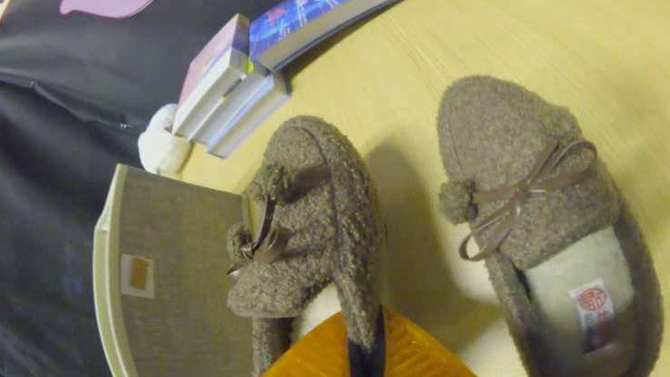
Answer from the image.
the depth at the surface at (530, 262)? 4.5 in
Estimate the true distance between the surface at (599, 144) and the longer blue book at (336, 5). 13.2 in
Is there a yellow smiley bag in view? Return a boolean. false
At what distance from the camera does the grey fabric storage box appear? 9.2 in
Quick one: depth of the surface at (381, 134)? 10.8 in
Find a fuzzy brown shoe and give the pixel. (309, 224)
